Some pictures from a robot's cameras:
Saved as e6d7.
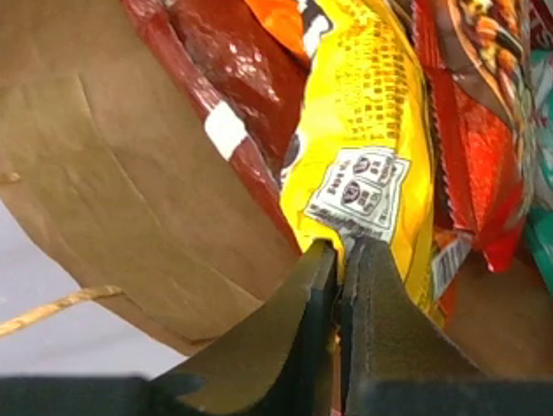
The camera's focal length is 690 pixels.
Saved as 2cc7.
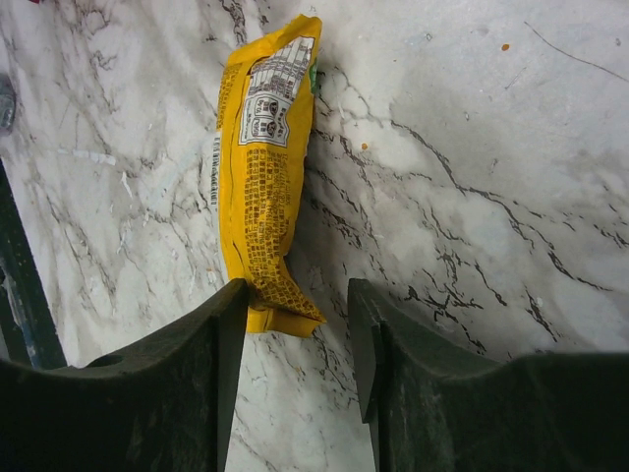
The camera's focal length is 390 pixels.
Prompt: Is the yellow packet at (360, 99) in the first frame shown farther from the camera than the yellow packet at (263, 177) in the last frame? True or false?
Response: true

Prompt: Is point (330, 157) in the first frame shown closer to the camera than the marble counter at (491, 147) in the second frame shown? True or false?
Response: false

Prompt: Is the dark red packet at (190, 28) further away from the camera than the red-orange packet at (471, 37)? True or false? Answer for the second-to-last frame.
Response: true

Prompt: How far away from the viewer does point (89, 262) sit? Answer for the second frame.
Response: roughly 29 cm

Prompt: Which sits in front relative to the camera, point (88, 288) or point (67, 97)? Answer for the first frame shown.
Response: point (88, 288)

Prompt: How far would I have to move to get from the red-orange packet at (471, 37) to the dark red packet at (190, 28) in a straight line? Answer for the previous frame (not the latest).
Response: roughly 10 cm

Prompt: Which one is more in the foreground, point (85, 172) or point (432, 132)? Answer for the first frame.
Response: point (432, 132)

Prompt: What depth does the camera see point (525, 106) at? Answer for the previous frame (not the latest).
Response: roughly 20 cm

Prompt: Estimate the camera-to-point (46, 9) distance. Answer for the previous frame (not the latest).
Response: roughly 28 cm

